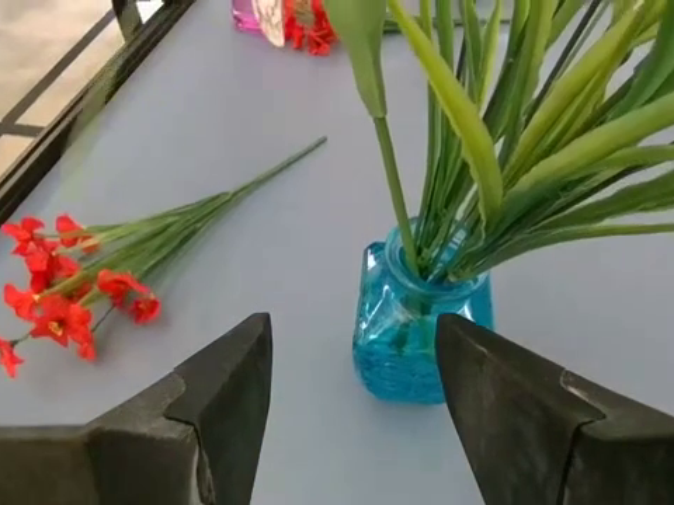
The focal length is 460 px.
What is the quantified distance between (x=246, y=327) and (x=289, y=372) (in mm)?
211

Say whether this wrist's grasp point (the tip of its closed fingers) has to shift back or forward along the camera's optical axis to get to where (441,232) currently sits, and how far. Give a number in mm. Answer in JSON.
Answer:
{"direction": "forward", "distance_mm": 69}

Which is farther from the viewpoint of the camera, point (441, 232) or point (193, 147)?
point (193, 147)

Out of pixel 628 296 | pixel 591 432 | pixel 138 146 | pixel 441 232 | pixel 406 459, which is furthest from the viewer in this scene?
pixel 138 146

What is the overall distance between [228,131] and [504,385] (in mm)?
431

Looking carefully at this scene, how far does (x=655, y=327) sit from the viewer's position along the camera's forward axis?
1.037 ft

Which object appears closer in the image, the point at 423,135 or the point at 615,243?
the point at 615,243

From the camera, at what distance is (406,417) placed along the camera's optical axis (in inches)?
10.97

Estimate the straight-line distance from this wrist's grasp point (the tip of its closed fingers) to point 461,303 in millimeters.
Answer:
110

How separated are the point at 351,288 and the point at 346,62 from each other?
31.4 cm

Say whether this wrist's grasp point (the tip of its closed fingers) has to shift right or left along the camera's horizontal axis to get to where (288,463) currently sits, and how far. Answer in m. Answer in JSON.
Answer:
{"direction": "left", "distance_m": 0.032}

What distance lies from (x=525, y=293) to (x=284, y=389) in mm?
185

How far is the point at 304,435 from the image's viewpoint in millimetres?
271

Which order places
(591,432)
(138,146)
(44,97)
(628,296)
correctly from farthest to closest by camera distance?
1. (44,97)
2. (138,146)
3. (628,296)
4. (591,432)

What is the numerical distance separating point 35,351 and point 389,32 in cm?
51.6

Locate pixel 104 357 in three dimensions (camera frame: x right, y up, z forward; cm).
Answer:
(-16.1, -7.2, 30.4)

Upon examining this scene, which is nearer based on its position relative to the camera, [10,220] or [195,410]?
[195,410]

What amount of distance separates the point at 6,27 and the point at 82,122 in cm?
285.0

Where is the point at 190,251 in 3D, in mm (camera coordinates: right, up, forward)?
(-119, 1, 361)

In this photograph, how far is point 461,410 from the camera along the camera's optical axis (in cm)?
9.2

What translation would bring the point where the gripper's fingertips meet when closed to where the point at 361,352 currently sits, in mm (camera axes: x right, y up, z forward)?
(8, -30, 118)

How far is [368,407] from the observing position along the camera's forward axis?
0.28 m

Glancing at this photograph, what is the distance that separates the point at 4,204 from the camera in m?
0.38

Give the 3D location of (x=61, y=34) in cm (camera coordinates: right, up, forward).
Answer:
(-152.7, 120.8, 242.0)

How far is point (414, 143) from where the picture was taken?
1.446ft

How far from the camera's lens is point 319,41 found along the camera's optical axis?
1.779 feet

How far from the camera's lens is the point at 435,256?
18.9cm
